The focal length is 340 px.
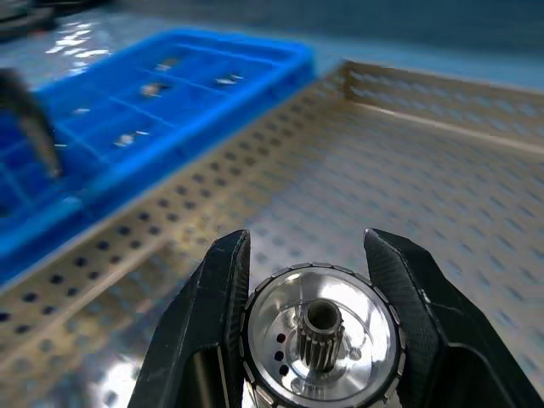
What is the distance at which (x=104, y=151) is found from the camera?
0.952ft

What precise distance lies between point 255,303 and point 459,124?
25.0cm

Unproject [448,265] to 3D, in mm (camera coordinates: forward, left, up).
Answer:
(179, -98, -32)

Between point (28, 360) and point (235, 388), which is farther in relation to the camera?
point (28, 360)

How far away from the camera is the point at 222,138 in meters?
0.241

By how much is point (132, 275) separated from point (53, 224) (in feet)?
0.181

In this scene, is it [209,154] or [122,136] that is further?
[122,136]

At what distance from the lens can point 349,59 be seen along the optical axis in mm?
298

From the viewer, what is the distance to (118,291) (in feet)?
0.672

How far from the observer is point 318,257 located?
0.651ft

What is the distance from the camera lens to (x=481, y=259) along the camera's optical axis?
17.7 cm

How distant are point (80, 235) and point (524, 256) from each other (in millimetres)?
246

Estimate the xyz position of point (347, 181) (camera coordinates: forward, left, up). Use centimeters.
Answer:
(23.9, -5.7, 1.7)

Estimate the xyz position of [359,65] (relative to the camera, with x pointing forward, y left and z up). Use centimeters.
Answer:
(29.5, -8.2, 12.5)

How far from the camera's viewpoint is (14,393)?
173 millimetres

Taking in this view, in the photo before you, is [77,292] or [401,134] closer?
[77,292]

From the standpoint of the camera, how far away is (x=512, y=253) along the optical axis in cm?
17.6

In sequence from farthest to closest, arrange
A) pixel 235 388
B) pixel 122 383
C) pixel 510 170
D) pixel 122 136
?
pixel 122 136, pixel 510 170, pixel 122 383, pixel 235 388

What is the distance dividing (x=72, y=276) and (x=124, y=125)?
0.540ft

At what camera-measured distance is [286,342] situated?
0.076m

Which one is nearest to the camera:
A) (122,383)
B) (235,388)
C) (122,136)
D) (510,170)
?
(235,388)

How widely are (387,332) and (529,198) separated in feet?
0.609

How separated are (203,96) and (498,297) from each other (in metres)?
0.293
